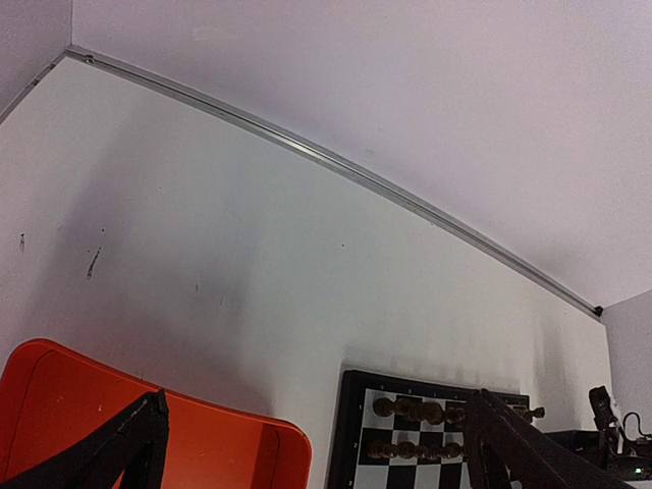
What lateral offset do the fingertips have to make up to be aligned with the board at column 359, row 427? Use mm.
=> 34 mm right.
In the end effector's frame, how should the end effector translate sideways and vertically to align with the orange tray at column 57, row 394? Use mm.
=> 171 mm left, 78 mm down.
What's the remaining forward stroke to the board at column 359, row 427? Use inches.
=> ~3.9 in.
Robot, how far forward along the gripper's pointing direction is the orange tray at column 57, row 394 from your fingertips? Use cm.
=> ~4.7 cm.
